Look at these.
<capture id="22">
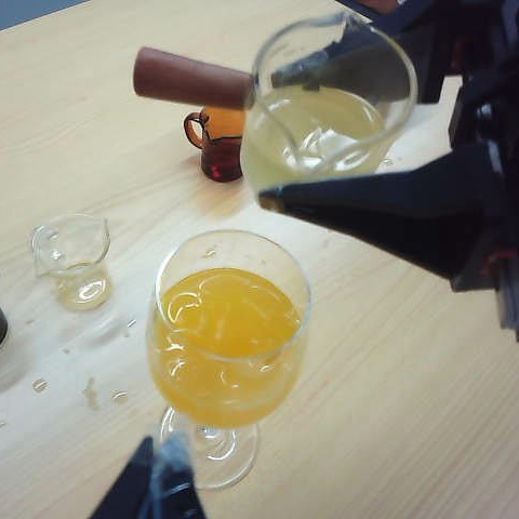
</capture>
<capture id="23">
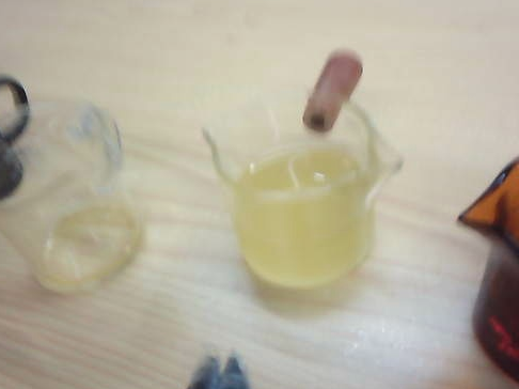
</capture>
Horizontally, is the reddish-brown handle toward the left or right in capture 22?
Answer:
left
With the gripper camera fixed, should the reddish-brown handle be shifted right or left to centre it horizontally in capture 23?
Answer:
left
